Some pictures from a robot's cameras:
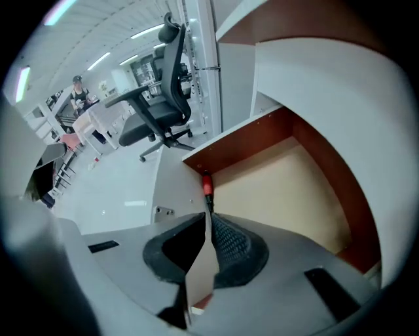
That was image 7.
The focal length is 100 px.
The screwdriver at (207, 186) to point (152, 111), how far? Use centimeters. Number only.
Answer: 80.2
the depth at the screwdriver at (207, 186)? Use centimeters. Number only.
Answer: 25.9
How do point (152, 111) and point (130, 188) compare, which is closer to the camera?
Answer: point (152, 111)
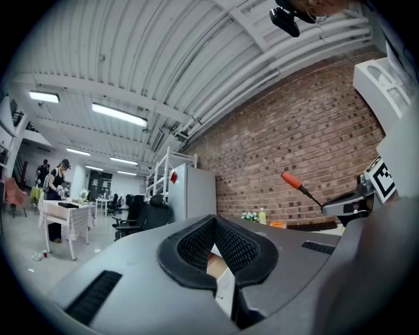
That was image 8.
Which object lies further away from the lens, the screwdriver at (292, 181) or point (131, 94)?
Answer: point (131, 94)
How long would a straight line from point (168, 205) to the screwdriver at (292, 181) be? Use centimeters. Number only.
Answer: 152.1
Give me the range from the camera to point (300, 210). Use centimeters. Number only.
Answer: 68.7
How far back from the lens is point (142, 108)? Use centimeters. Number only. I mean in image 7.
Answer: 42.2
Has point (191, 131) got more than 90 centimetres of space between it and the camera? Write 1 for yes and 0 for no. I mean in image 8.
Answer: 1
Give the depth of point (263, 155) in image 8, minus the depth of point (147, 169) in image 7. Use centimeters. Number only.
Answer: 14.9
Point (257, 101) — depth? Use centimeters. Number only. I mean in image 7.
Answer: 15.5
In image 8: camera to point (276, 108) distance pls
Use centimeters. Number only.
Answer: 100.8
